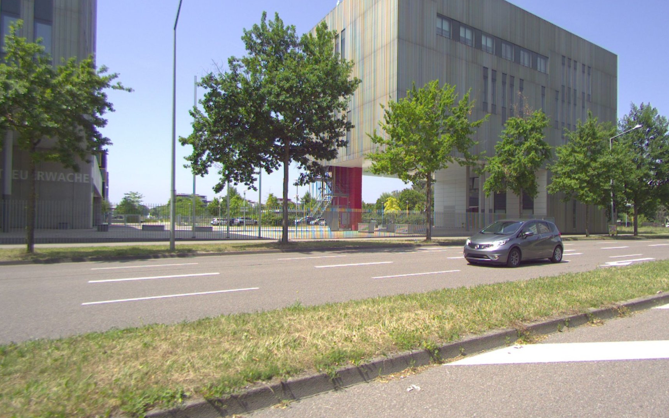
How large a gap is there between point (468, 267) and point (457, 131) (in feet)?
57.5

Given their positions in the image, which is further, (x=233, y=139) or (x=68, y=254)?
(x=233, y=139)

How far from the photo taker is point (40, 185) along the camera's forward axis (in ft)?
115

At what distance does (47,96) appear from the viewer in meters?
14.4

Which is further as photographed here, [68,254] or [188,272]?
[68,254]

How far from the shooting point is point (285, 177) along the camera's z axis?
1952 cm

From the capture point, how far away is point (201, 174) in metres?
17.7

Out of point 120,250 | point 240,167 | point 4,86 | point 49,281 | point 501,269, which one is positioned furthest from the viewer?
point 240,167

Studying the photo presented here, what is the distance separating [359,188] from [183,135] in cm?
2742

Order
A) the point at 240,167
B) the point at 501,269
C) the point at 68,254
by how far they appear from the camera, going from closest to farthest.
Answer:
the point at 501,269, the point at 68,254, the point at 240,167

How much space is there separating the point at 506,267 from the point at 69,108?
16010 millimetres

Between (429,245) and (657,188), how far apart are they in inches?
1334

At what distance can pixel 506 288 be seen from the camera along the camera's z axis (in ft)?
20.5

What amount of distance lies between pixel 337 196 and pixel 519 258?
112 ft

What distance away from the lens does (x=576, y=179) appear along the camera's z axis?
109 ft

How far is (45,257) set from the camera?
13607mm

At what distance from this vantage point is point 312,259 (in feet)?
42.2

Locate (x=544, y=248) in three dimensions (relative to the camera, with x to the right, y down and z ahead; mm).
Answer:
(7184, 1285, 12774)

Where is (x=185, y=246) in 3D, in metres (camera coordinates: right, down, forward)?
(-6.75, 1.63, 17.58)

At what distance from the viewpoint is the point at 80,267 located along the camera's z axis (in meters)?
11.3

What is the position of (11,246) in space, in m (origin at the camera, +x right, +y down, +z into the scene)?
(-13.61, 1.54, 16.57)

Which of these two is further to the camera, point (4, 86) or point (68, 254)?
point (68, 254)

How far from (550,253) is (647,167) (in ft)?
110
